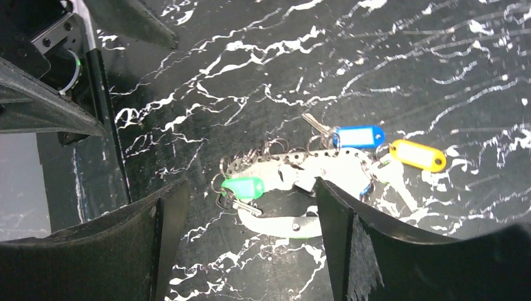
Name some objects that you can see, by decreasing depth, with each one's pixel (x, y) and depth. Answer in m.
silver key: [237, 204], 0.289 m
green key tag: [248, 187], 0.284 m
silver key: [324, 130], 0.280 m
white key holder: [344, 169], 0.266 m
blue key tag: [368, 136], 0.264 m
silver key: [389, 170], 0.257 m
yellow key tag: [424, 157], 0.248 m

